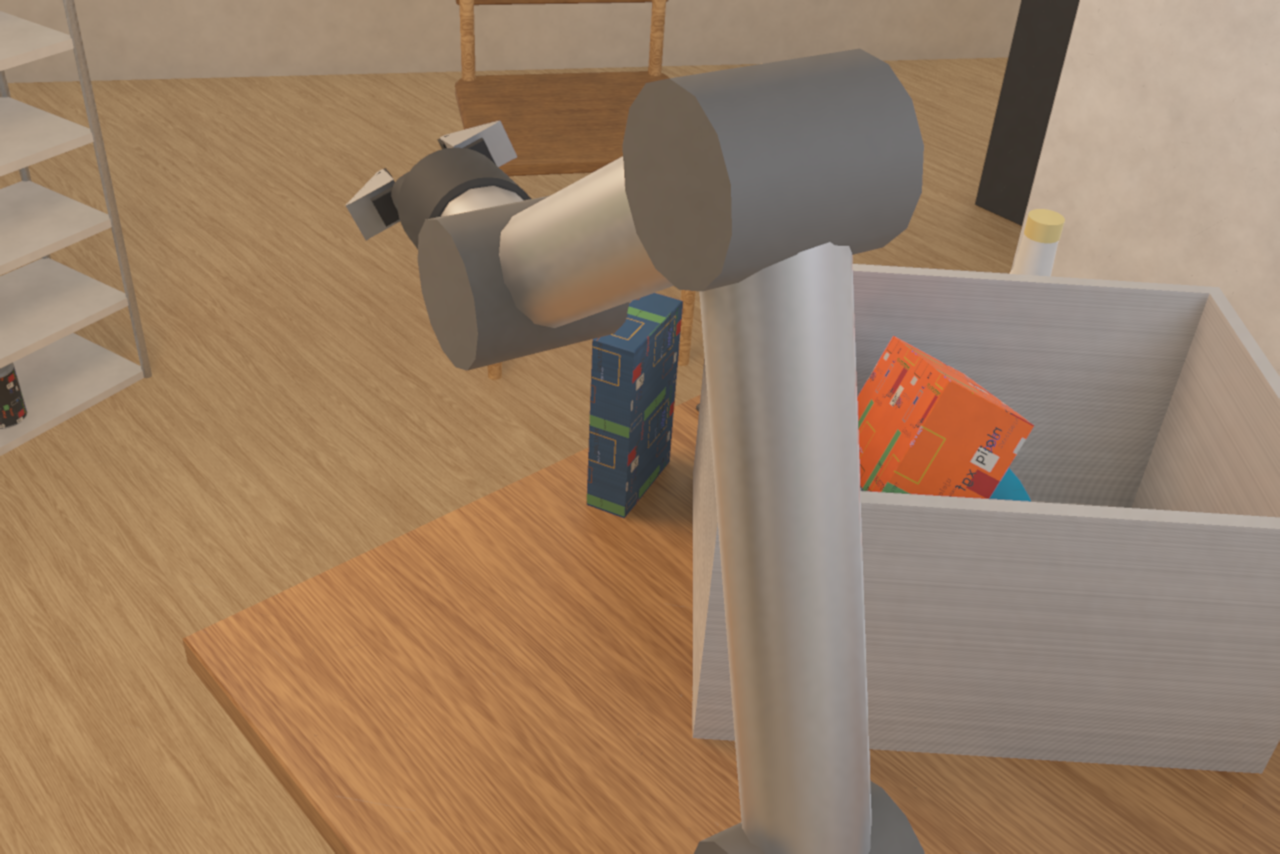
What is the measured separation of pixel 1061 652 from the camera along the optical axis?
32.50 inches

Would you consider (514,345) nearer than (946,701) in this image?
Yes

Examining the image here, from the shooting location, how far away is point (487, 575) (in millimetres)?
1009

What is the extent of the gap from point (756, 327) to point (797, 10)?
3650 millimetres

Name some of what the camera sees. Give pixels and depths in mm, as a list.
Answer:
- box [932, 429]: 807 mm

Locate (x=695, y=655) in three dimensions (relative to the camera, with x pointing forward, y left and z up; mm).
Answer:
(916, -40, -165)

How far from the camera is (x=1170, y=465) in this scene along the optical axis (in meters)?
1.045

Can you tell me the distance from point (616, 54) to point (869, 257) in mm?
1312

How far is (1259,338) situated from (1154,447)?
37.8 cm

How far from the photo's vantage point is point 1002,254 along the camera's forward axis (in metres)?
3.024

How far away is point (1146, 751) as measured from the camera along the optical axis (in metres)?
0.879

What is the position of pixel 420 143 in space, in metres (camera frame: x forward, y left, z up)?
(3.362, 0.583, 0.753)

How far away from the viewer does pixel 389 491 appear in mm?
2187

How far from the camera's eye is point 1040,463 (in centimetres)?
109.6

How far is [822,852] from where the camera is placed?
598mm

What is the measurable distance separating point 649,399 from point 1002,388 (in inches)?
11.56

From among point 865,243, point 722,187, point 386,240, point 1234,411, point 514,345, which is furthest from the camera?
point 386,240

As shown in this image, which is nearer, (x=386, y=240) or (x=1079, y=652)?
(x=1079, y=652)
